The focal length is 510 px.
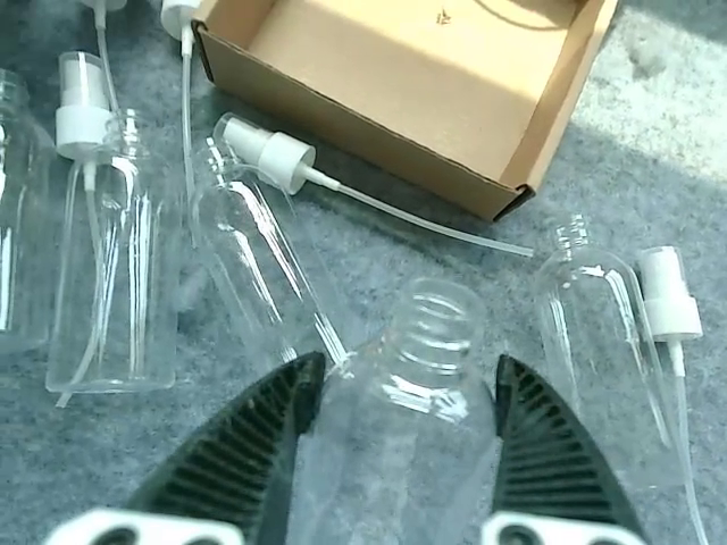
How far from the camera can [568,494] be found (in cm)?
8.4

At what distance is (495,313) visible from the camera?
0.234 m

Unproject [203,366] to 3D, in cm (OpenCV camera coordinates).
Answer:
(-7.2, 3.9, 21.3)

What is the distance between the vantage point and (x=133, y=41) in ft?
0.799

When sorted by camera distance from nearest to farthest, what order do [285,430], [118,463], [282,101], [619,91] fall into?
[285,430], [118,463], [282,101], [619,91]

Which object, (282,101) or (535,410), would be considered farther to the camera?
(282,101)

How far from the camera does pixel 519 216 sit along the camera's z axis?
9.73 inches

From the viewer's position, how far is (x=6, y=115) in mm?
228

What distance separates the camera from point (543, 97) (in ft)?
0.842

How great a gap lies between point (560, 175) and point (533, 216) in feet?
0.090

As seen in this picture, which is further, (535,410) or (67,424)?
(67,424)

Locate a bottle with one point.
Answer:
(415, 410)

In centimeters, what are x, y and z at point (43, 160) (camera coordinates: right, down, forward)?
(-14.6, -4.9, 22.5)

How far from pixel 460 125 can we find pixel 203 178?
0.125m

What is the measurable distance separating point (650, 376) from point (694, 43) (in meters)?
0.191

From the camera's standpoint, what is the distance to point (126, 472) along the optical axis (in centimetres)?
20.0

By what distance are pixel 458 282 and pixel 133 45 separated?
0.621 feet

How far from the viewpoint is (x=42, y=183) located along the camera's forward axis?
0.222 m
